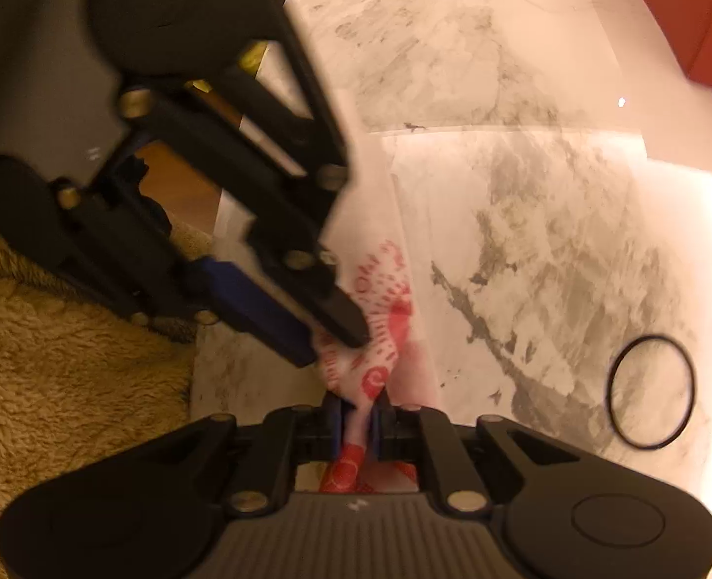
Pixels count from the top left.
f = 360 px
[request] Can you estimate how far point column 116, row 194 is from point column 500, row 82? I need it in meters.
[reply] 0.248 meters.
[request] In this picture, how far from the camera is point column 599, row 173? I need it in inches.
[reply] 7.3 inches.
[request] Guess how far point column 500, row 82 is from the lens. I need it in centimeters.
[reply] 21.9 centimeters.
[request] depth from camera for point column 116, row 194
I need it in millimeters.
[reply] 91 millimeters.
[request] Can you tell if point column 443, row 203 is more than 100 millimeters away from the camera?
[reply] Yes.
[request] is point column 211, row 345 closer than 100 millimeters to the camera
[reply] No.
